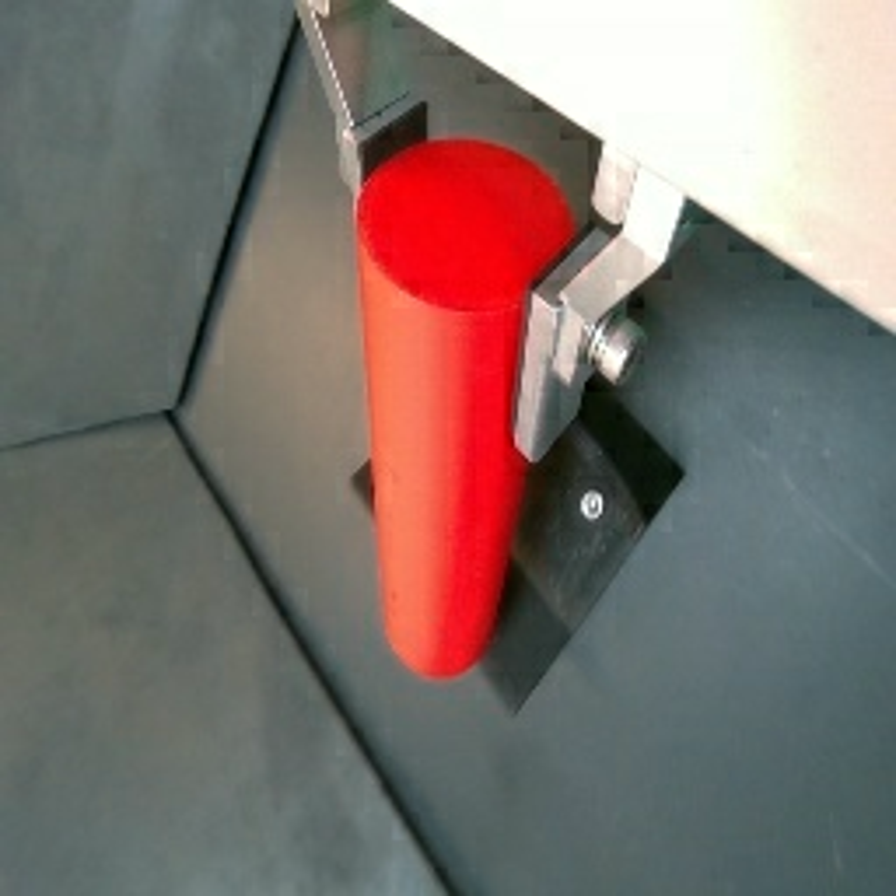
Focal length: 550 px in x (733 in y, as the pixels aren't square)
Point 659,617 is 0 mm above the work surface.
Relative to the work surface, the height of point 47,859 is 127 mm.
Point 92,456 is 42 mm above the work surface.
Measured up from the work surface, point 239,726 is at 45 mm.
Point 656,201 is 155 mm above the work surface.
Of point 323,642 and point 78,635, point 323,642 is lower.
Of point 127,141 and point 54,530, point 54,530 is higher.
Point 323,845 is 39 mm above the work surface.
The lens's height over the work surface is 251 mm.
